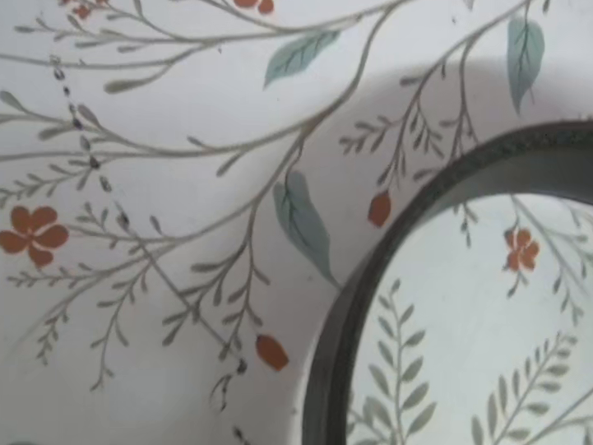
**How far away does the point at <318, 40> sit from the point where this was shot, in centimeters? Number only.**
16.1

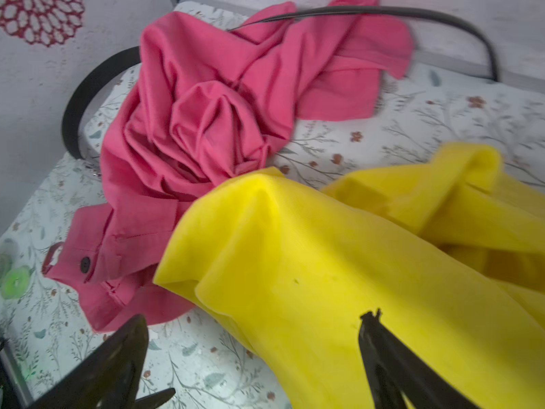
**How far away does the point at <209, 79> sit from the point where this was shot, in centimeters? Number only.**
34.5

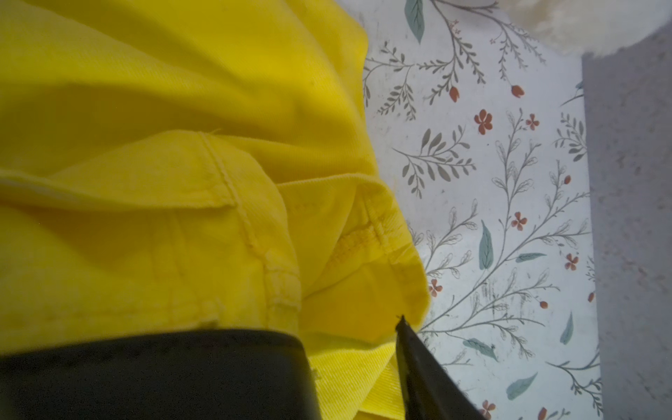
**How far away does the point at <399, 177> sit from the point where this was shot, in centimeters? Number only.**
17.1

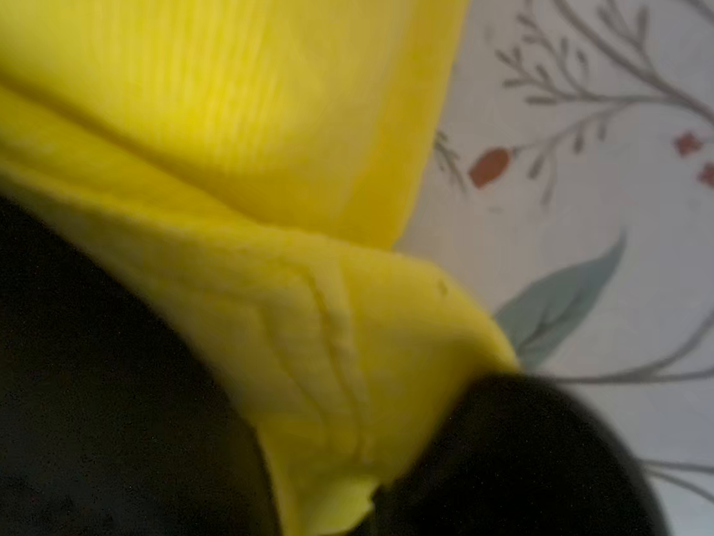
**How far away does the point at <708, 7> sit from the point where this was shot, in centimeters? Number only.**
8.3

